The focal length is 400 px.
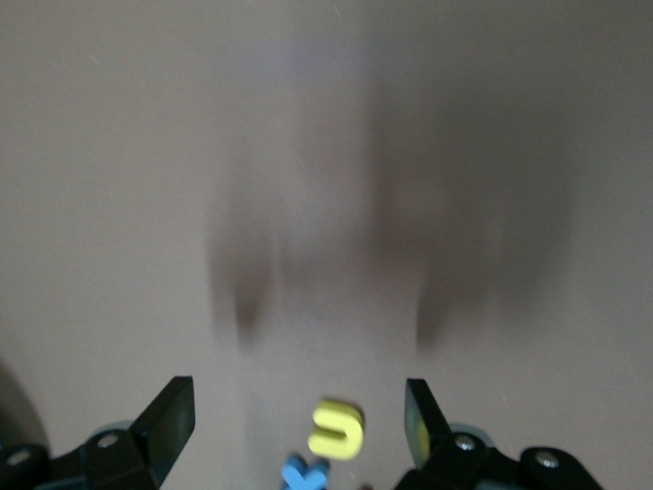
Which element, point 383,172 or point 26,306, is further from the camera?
point 26,306

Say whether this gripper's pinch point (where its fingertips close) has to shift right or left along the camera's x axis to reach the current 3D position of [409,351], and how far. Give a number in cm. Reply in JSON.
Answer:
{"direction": "right", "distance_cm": 4.9}

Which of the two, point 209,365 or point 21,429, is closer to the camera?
point 209,365

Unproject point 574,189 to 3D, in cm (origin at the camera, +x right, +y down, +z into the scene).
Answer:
(10.5, -2.4, 16.7)

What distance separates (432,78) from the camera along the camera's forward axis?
16.7 cm

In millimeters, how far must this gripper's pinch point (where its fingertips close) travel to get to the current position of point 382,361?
44

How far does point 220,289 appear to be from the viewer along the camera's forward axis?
0.633ft

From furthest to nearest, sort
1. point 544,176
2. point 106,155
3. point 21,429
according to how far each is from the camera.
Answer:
point 21,429 → point 106,155 → point 544,176

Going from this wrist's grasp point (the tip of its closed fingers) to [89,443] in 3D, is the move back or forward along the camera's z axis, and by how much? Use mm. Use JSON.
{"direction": "back", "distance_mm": 55}

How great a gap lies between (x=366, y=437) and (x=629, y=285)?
13.8cm

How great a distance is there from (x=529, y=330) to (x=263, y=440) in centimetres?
14.1

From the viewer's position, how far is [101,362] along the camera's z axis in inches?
8.16

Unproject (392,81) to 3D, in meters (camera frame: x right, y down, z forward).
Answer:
(0.027, -0.071, 0.169)

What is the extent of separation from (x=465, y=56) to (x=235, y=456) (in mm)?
222

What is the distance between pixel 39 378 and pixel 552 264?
0.878 ft

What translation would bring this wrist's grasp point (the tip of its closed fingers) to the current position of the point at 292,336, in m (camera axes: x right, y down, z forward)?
(-0.007, -0.016, 0.028)

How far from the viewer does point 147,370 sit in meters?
0.20

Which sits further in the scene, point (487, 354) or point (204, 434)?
point (204, 434)

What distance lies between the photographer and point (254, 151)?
0.18 metres

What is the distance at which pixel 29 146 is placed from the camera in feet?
0.64

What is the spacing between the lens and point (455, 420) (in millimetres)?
188

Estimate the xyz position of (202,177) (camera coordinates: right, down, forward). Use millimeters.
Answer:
(-60, -33, 186)

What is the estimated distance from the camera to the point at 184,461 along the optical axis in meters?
0.21

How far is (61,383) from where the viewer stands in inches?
8.36

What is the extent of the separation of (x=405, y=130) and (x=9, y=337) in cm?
23.3

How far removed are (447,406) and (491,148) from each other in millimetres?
121

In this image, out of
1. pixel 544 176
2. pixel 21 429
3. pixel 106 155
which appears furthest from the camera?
pixel 21 429
